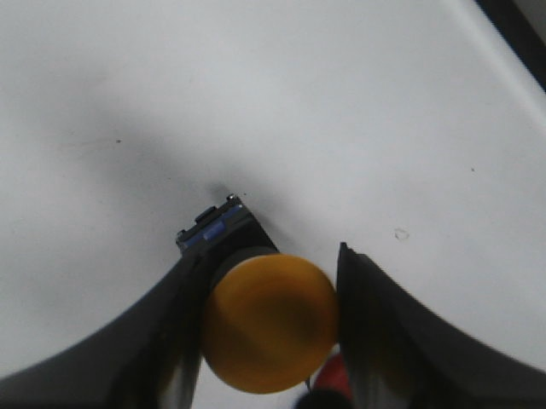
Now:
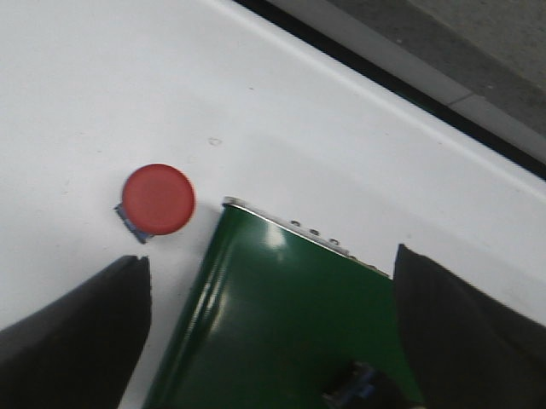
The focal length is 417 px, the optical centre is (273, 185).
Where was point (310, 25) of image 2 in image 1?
out of view
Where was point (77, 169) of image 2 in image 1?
hidden
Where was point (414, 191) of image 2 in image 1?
out of view
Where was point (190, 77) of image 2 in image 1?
[399, 142]
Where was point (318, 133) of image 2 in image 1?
[529, 250]
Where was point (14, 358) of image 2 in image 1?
on the gripper
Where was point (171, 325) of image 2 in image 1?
out of view
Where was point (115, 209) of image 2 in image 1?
hidden
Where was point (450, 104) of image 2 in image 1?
out of view
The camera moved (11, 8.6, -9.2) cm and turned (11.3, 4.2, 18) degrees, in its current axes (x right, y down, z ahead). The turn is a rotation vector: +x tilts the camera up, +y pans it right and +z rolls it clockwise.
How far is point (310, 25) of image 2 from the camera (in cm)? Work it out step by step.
Match in image 1: out of view, so can't triangulate
Depth by eye ≈ 35.1 cm
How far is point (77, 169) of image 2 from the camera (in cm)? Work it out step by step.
Match in image 1: hidden, so can't triangulate
Depth by eye ≈ 28.1 cm
